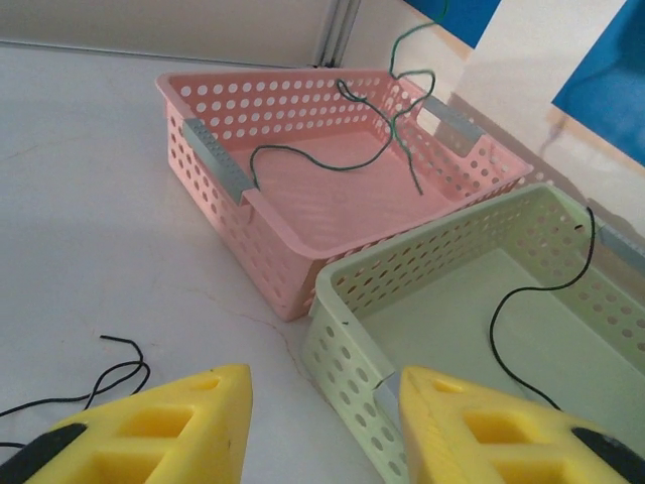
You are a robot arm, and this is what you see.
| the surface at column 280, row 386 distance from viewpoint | 9.7 inches |
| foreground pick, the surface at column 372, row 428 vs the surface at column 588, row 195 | The surface at column 372, row 428 |
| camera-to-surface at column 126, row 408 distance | 2.7 inches |
